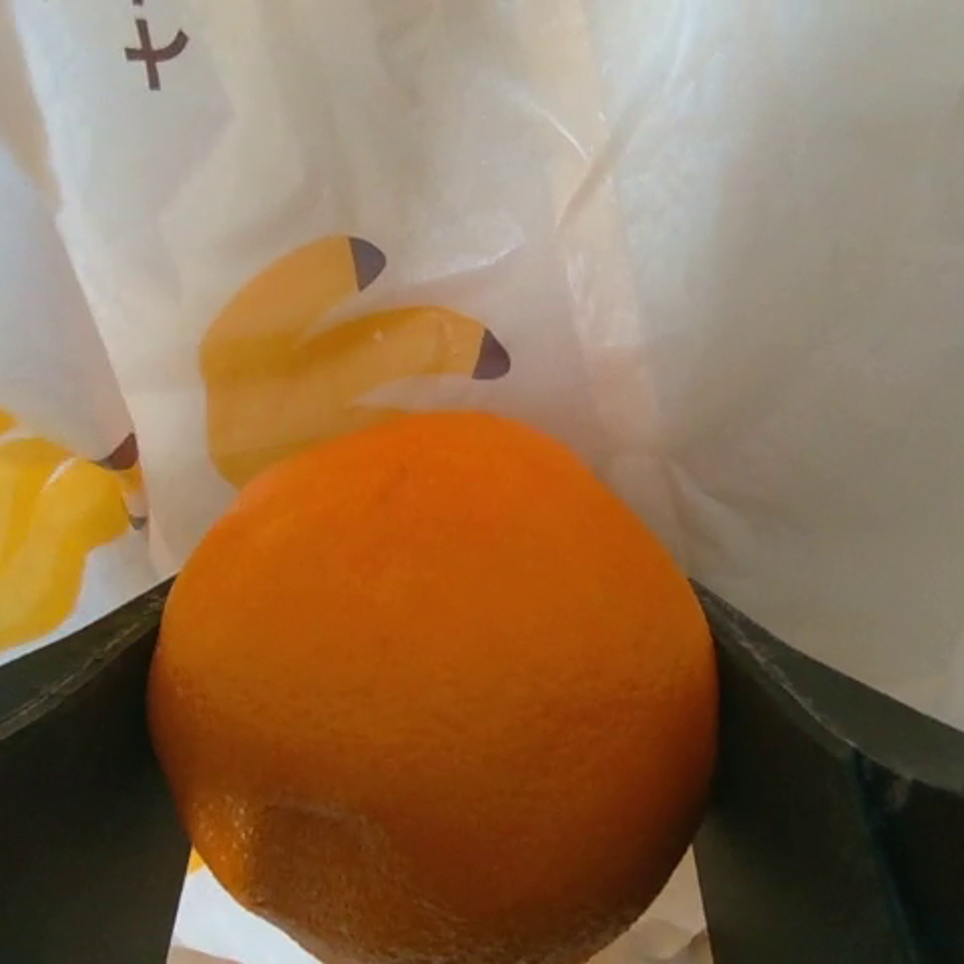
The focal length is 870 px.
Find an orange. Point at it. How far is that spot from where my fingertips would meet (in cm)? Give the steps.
Where the fingertips would meet: at (447, 591), depth ≈ 14.9 cm
Orange: at (434, 685), depth ≈ 9.5 cm
Forward = object depth - fingertip depth = 9.5 - 14.9 = -5.4 cm
Right of the fingertips ≈ 0.0 cm
Down from the fingertips ≈ 0.4 cm
Total distance = √(forward² + right² + down²) = √((-5.4)² + 0.0² + 0.4²) = 5.4 cm
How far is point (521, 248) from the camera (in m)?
0.134
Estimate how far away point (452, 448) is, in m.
0.114
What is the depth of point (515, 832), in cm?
9.3
